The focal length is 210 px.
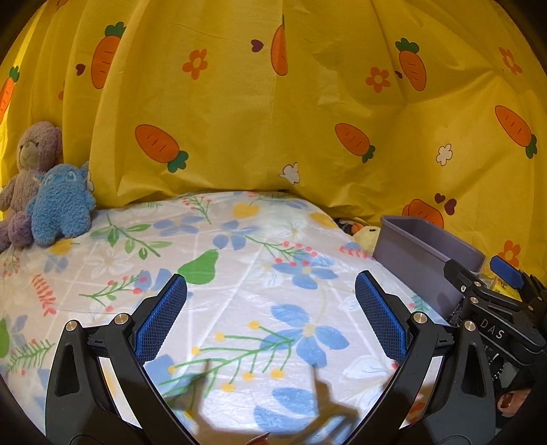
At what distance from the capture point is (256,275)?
305 millimetres

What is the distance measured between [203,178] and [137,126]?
0.23 m

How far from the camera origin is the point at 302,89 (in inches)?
18.66

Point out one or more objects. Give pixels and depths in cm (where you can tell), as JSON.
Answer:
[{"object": "purple plush bear", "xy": [31, 171]}, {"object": "blue plush toy", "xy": [62, 205]}, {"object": "yellow carrot-print curtain", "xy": [274, 120], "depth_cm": 41.6}, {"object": "sheet", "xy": [239, 274], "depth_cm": 30.2}]

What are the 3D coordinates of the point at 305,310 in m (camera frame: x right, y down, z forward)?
(0.045, 0.120, 0.250)

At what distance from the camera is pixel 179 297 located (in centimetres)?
9.7

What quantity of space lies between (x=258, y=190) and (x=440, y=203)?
0.54m

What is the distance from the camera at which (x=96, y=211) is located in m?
0.38

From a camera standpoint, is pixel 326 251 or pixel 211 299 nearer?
pixel 211 299

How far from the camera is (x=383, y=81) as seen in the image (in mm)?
453

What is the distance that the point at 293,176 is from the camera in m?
0.51

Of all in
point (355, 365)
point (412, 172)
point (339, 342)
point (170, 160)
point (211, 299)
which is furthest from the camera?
point (412, 172)

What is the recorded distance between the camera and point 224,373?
16.0 cm

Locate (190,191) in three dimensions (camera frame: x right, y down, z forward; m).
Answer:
(-0.215, -0.071, 0.528)

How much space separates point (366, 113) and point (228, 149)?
1.405 feet

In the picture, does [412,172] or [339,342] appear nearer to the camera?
[339,342]

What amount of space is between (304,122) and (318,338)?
0.49m

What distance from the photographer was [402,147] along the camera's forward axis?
22.20 inches
